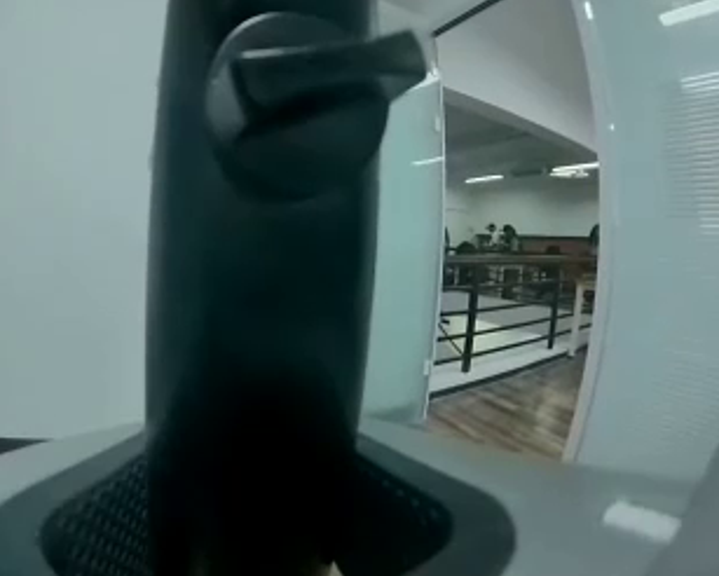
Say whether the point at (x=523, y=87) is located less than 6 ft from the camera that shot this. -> No
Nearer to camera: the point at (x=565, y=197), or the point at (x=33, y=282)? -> point at (x=33, y=282)
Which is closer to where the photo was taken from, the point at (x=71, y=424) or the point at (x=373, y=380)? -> point at (x=71, y=424)
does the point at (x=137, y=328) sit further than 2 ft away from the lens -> Yes
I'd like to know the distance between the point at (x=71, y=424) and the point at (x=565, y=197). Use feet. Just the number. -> 16.8
